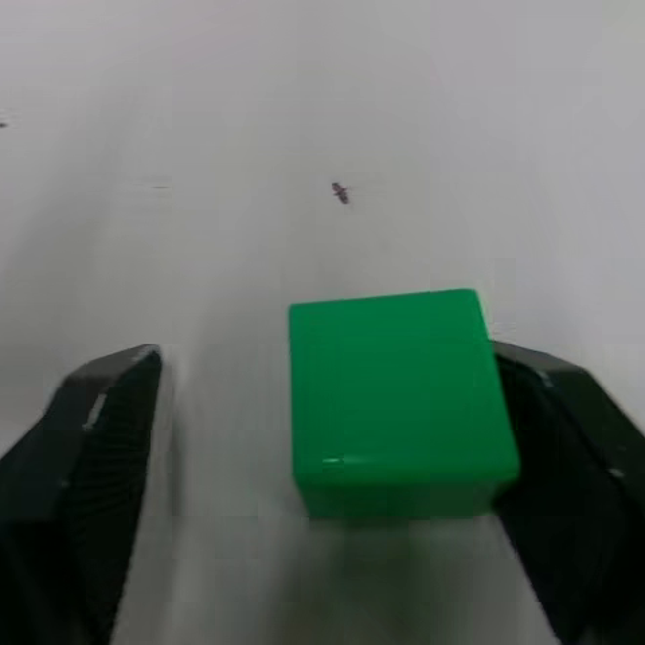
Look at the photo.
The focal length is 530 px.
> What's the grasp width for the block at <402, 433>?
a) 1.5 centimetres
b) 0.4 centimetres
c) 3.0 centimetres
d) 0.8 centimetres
c) 3.0 centimetres
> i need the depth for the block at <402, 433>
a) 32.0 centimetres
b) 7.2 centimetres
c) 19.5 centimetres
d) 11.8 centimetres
b) 7.2 centimetres
